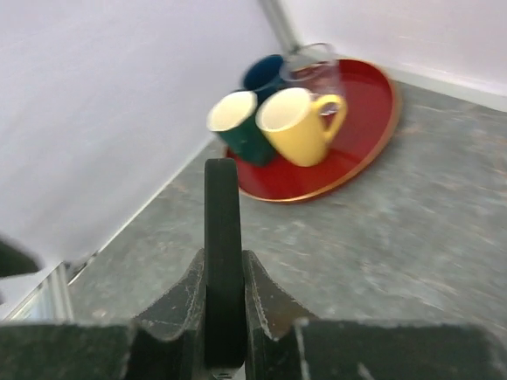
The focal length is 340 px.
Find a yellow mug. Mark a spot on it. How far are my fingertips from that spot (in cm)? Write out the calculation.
Where the fingertips would meet: pixel (228, 258), depth ≈ 14.9 cm
Yellow mug: pixel (289, 120), depth ≈ 47.4 cm
Ahead = object depth - fingertip depth = 47.4 - 14.9 = 32.5 cm
Right of the fingertips ≈ 8.1 cm
Down from the fingertips ≈ -14.6 cm
Straight-line distance = √(ahead² + right² + down²) = √(32.5² + 8.1² + (-14.6)²) = 36.5 cm
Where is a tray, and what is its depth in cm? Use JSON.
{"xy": [372, 96], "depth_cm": 54.9}
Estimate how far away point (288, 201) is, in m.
0.503
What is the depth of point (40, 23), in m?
0.549
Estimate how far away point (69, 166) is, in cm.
68.9
